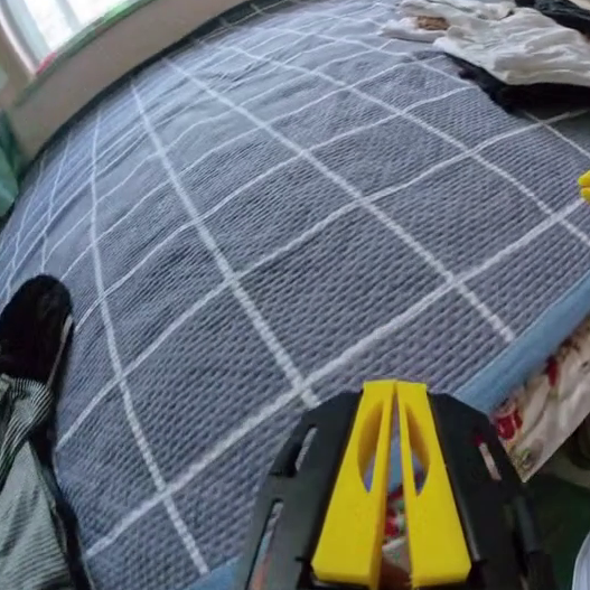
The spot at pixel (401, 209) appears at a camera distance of 35 cm.
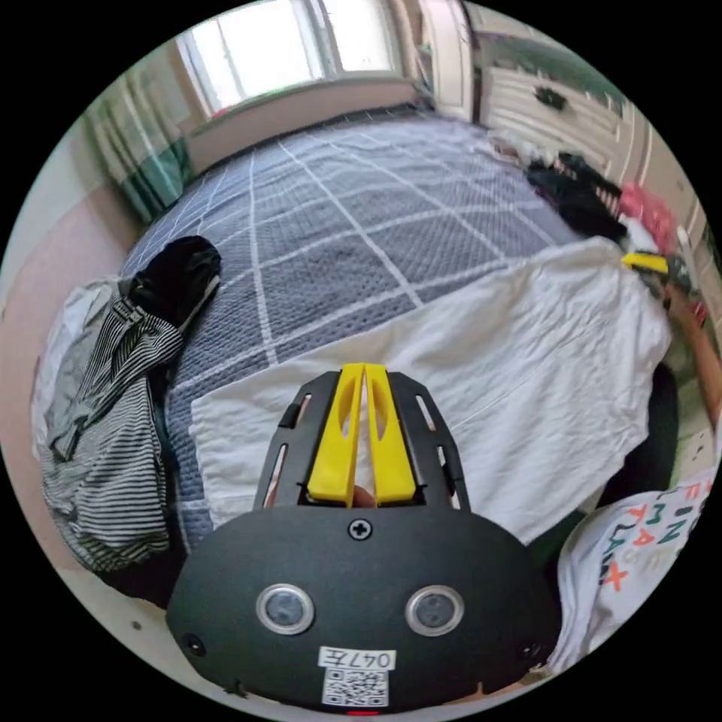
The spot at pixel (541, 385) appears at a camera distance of 19 cm.
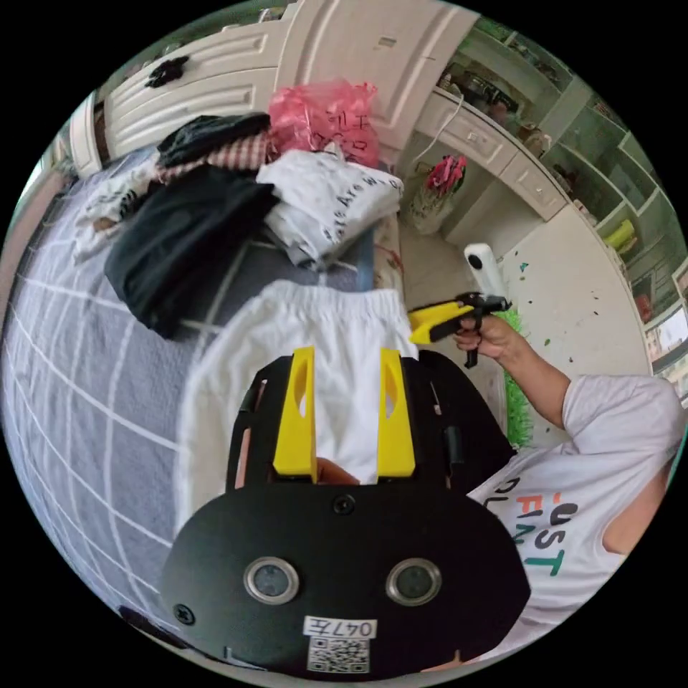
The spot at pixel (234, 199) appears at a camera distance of 23 cm.
